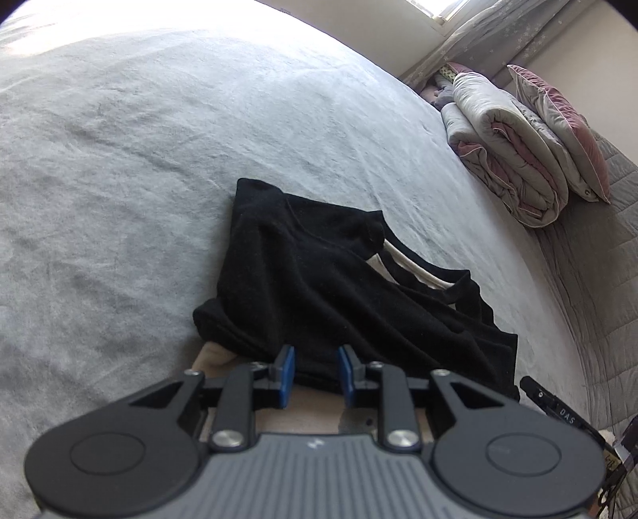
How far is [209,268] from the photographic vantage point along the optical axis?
0.193 meters

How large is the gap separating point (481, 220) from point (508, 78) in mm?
2034

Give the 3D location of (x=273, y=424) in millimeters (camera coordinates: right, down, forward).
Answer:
(-24, 83, 159)

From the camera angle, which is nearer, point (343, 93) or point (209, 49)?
point (209, 49)

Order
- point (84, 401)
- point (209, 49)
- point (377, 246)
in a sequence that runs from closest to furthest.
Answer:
1. point (84, 401)
2. point (377, 246)
3. point (209, 49)

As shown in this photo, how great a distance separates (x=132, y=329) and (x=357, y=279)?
0.572 feet

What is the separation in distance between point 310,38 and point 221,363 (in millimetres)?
996

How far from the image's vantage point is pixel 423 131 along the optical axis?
723 millimetres

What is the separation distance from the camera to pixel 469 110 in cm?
77.8

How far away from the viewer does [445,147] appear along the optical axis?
76.6cm

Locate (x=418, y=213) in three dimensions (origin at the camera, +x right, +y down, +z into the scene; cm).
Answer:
(15.3, -9.9, 41.4)

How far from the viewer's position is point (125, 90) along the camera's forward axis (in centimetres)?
22.4

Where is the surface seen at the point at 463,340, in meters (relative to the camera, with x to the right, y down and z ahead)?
(0.140, 0.055, 0.250)

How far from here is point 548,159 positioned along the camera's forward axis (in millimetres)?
700

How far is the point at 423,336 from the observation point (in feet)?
0.829

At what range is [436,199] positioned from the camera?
1.587 ft

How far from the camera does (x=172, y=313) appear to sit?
163 mm

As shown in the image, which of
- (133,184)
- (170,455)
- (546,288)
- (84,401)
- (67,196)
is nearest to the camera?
(170,455)

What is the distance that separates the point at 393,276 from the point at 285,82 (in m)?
0.376

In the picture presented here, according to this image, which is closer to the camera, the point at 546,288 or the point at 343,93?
the point at 343,93

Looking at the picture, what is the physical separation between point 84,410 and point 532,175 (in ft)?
3.780

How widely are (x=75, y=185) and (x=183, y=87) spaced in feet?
0.651
